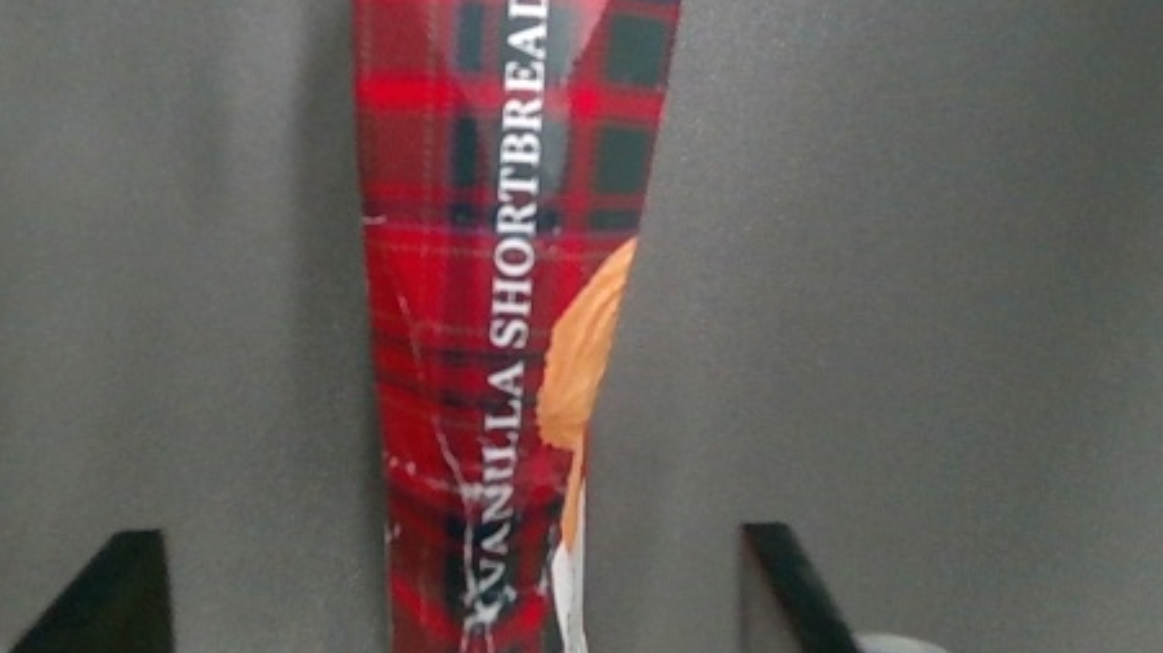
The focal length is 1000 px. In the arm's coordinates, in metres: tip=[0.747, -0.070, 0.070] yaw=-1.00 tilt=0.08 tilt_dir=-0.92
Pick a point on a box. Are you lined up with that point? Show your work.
Box: pixel (529, 256)
Spot straight below the gripper: (446, 537)
Error right in the image ≈ 0.011 m
Error up in the image ≈ 0.055 m
Image right, in the arm's axes = (cos(yaw), sin(yaw)) = (cos(-1.00), sin(-1.00)) = (0.540, -0.841)
Image up, in the arm's axes = (-sin(yaw), cos(yaw)) = (0.841, 0.540)
Move = error right × image right + error up × image up = 0.011 × (0.540, -0.841) + 0.055 × (0.841, 0.540) = (0.052, 0.020) m
Target = tip + move = (0.747, -0.070) + (0.052, 0.020) = (0.799, -0.050) m
Length of the move = √(0.052² + 0.020²) = 0.056 m
Lined up (within 0.02 m)? 0.056 ≥ 0.02, so no
